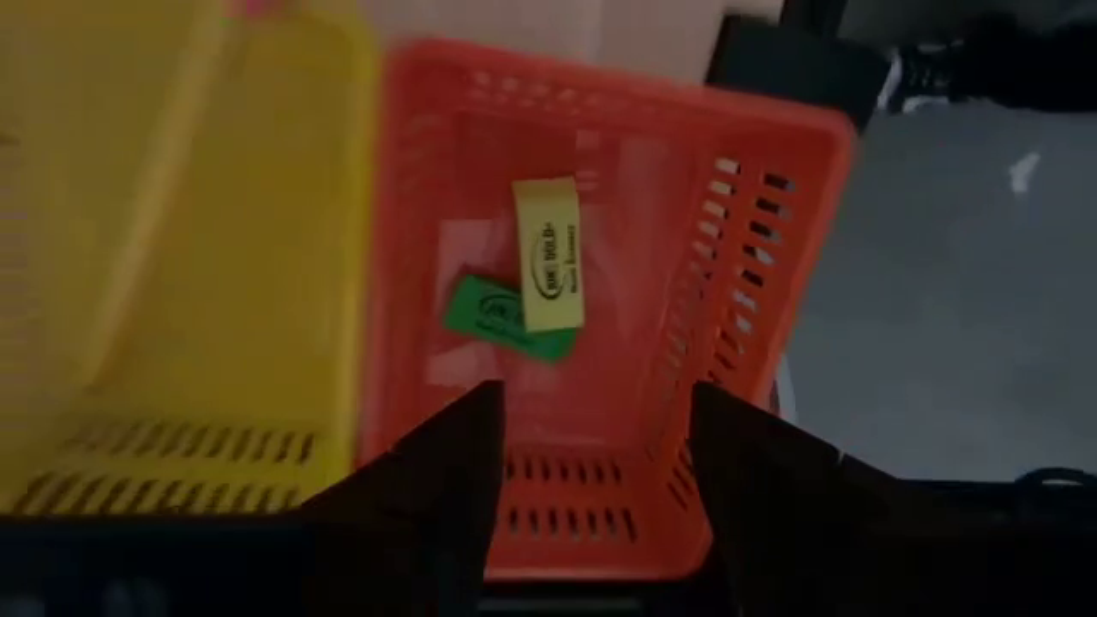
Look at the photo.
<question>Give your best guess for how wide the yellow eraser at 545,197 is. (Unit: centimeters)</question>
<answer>Around 1.9 centimeters across.</answer>
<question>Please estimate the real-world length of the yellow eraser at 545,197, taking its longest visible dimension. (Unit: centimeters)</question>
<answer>It's about 5.1 centimeters long.</answer>
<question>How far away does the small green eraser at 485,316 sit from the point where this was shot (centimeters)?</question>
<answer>Looks like 19.7 centimeters.</answer>
